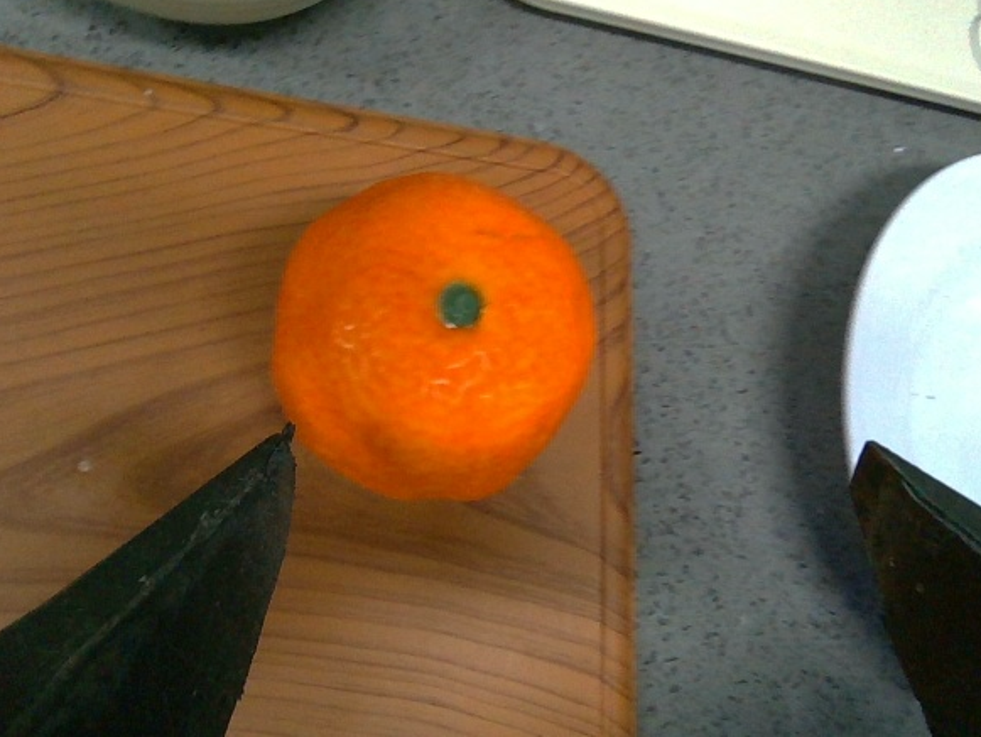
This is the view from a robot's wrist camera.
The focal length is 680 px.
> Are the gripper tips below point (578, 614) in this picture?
no
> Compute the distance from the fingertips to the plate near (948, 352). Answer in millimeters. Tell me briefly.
approx 232 mm
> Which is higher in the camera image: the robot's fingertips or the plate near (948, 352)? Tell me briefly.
The plate near (948, 352) is higher in the camera image.
